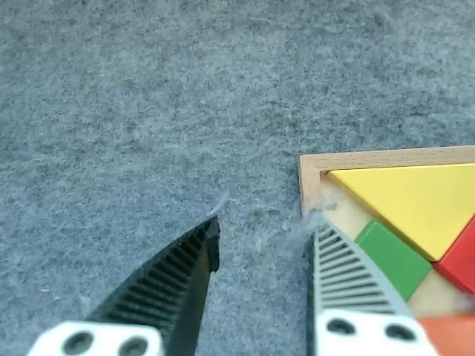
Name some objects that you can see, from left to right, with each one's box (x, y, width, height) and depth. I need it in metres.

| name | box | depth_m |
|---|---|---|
| wooden puzzle tray | [298, 145, 177, 172] | 0.168 |
| yellow triangle block | [328, 164, 147, 97] | 0.169 |
| green block | [356, 220, 76, 80] | 0.162 |
| orange block | [419, 315, 56, 41] | 0.155 |
| red block | [433, 216, 42, 78] | 0.162 |

